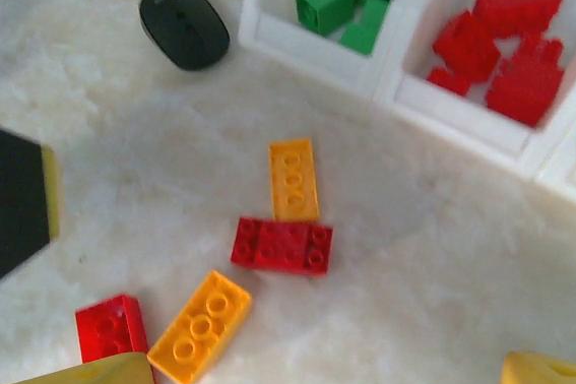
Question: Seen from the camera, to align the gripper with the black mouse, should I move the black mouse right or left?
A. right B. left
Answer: A. right

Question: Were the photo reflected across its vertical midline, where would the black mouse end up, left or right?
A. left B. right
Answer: B. right

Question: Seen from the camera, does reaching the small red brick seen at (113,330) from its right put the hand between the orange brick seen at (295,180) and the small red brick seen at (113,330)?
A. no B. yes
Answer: B. yes

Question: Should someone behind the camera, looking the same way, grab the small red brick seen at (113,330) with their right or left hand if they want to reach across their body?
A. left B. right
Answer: B. right

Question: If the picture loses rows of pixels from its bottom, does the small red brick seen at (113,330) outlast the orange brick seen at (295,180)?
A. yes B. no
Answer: B. no

